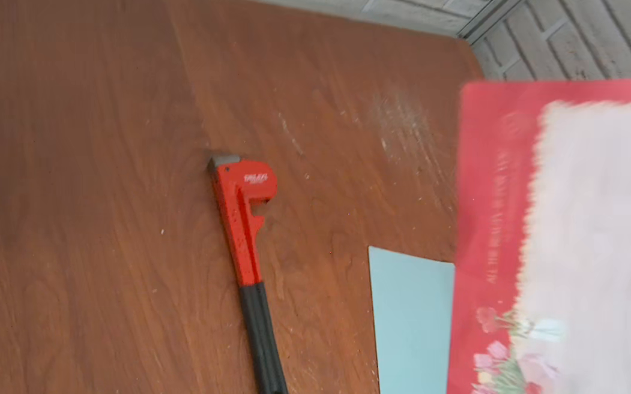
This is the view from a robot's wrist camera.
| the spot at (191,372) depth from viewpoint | 12 inches. |
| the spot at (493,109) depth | 6 inches. |
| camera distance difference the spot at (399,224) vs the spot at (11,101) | 7 inches. |
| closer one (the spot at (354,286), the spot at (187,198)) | The spot at (187,198). |
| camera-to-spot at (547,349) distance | 7 inches. |
